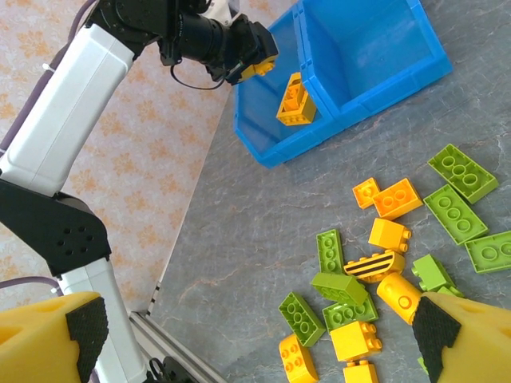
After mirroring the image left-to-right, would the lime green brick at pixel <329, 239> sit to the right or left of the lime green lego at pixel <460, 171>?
Right

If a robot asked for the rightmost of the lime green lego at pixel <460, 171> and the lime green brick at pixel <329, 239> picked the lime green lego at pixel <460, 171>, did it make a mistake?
No

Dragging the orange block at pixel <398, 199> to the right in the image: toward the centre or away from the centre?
Away from the centre

